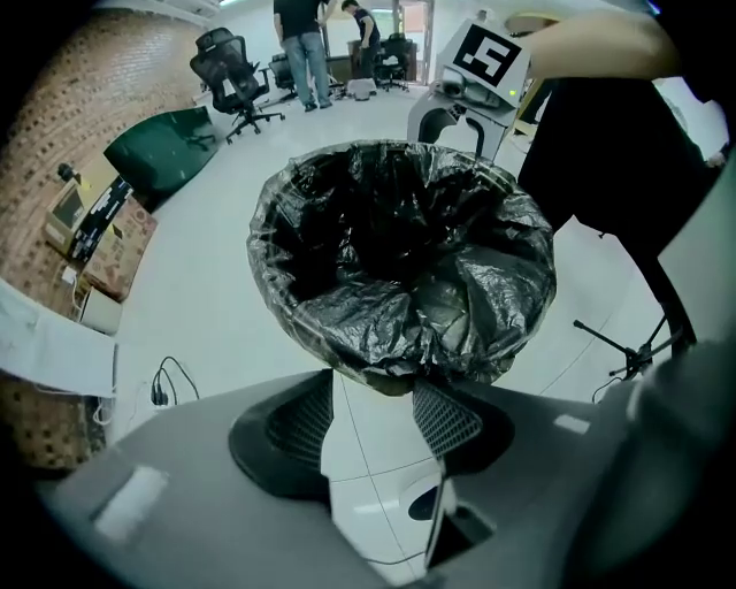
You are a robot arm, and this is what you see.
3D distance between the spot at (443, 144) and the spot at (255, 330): 1241 mm
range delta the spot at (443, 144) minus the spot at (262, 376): 443 mm
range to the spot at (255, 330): 388 mm
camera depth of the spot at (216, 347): 367 mm
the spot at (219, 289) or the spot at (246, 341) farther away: the spot at (219, 289)
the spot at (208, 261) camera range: 498 mm
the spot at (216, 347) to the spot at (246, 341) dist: 107 mm
